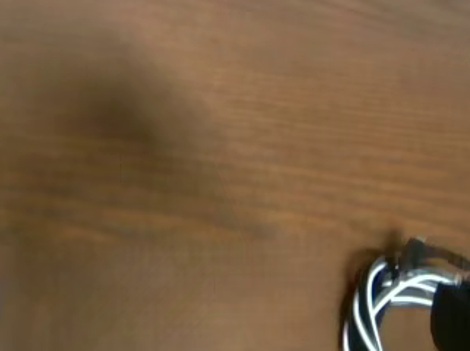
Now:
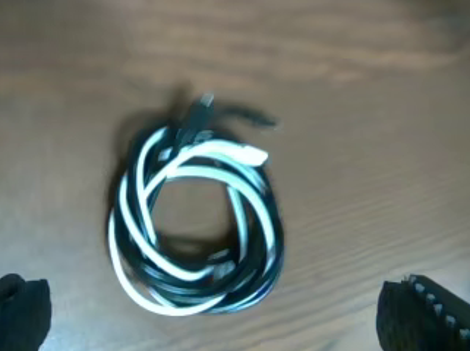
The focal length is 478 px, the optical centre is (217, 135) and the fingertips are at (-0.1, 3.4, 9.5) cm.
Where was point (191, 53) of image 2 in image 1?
[399, 204]
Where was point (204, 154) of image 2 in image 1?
[418, 285]
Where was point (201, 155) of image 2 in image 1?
[416, 286]
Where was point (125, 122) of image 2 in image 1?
[351, 255]
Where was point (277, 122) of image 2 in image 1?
out of view
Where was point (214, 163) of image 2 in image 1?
[426, 294]
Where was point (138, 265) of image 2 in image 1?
out of view
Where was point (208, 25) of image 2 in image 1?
[412, 182]
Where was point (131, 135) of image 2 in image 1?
[357, 266]
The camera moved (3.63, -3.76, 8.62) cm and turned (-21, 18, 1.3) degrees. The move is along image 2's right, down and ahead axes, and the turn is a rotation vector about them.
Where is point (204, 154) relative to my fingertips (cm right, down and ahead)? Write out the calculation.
Same point in image 1: (418, 285)
Lens distortion: small
Without the rotation = (418, 285) rotated by (21, -18, -1.3) degrees = (252, 97)
Disparity in y = 97 - 154 = -57 px
Pixels from centre = 97 - 135 = -38 px
Depth = (focal length × move down - pixels from centre × move ahead) / disparity = (478 × (-3.76) - (-38) × 8.62) / (-57) = (-1797.28 - (-327.56)) / (-57) = -1469.72 / (-57) = 25.8 cm
Right of the camera = (x - centre x) × depth / focal length = (204 - 217) × 25.8 / 478 = -0.7 cm
Down from the camera = (y - centre y) × depth / focal length = (154 - 135) × 25.8 / 478 = 1.0 cm
From the fingertips = (right, down, depth) - fingertips = (-0.7, 1.0, 25.8) - (-0.1, 3.4, 9.5) = (-0.6, -2.4, 16.3) cm
Between the fingers? no
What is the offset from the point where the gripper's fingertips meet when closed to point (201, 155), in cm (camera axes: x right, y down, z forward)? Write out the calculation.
Same point in image 1: (416, 286)
Lens distortion: small
Without the rotation = (416, 286) rotated by (21, -18, -1.3) degrees = (251, 98)
Disparity in y = 98 - 155 = -57 px
Pixels from centre = 98 - 135 = -37 px
Depth = (focal length × move down - pixels from centre × move ahead) / disparity = (478 × (-3.76) - (-37) × 8.62) / (-57) = (-1797.28 - (-318.94)) / (-57) = -1478.34 / (-57) = 25.9 cm
Right of the camera = (x - centre x) × depth / focal length = (201 - 217) × 25.9 / 478 = -0.9 cm
Down from the camera = (y - centre y) × depth / focal length = (155 - 135) × 25.9 / 478 = 1.1 cm
From the fingertips = (right, down, depth) - fingertips = (-0.9, 1.1, 25.9) - (-0.1, 3.4, 9.5) = (-0.8, -2.3, 16.4) cm
Between the fingers? no
